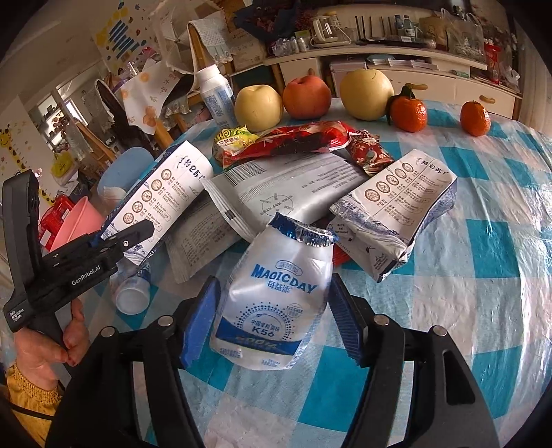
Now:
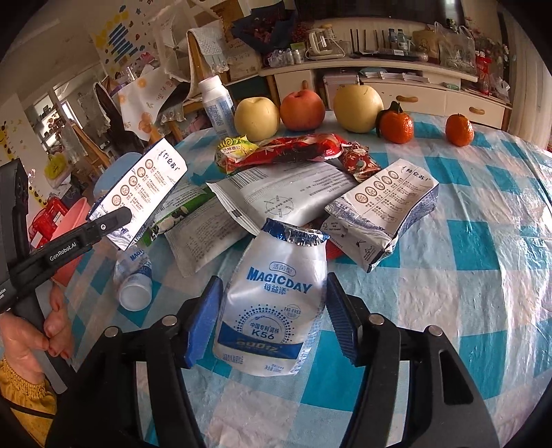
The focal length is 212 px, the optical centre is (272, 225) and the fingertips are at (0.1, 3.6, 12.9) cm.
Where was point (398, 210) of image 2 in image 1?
[414, 209]
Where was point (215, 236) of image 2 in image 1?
[210, 238]
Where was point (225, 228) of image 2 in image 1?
[220, 230]
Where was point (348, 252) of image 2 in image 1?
[356, 258]
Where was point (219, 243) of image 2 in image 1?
[214, 245]
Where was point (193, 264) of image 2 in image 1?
[187, 268]
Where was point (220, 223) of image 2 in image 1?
[215, 224]
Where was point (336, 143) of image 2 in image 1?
[343, 132]
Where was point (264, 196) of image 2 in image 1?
[260, 194]
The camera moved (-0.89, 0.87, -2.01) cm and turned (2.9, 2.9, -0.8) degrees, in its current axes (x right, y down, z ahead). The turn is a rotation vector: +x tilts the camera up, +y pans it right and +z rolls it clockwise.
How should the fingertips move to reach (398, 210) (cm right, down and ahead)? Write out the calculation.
Same point in image 1: (414, 209)
Lens distortion: noticeable, but triangulation still works here
Corrected for the turn = (414, 209) rotated by (-2.9, -2.9, 0.8) degrees = (399, 222)
Shift in y = 222 − 210 = 12 px
Pixels from centre = 222 − 225 = -3 px
Depth = (focal length × move down − pixels from centre × move ahead) ÷ shift = (212 × 0.87 − (-3) × (-2.01)) ÷ 12 = (184.44 − 6.03) ÷ 12 = 178.41 ÷ 12 = 14.9 cm
Right of the camera ≈ 10.2 cm
Down from the camera ≈ -1.2 cm
From the fingertips = (right, down, depth) − fingertips = (10.2, -1.2, 14.9) − (0.1, 3.6, 12.9) = (10.1, -4.8, 2.0) cm
Between the fingers? no
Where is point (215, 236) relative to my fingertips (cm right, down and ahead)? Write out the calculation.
Same point in image 1: (210, 238)
Lens distortion: small
Corrected for the turn = (210, 238) rotated by (-2.9, -2.9, 0.8) degrees = (198, 248)
Shift in x = 198 − 215 = -17 px
Pixels from centre = 198 − 272 = -74 px
Depth = (focal length × move right − pixels from centre × move ahead) ÷ shift = (212 × (-0.89) − (-74) × (-2.01)) ÷ (-17) = (-188.68 − 148.74) ÷ (-17) = -337.42 ÷ (-17) = 19.8 cm
Right of the camera ≈ -5.5 cm
Down from the camera ≈ 1.1 cm
From the fingertips = (right, down, depth) − fingertips = (-5.5, 1.1, 19.8) − (0.1, 3.6, 12.9) = (-5.6, -2.5, 6.9) cm
Between the fingers? no
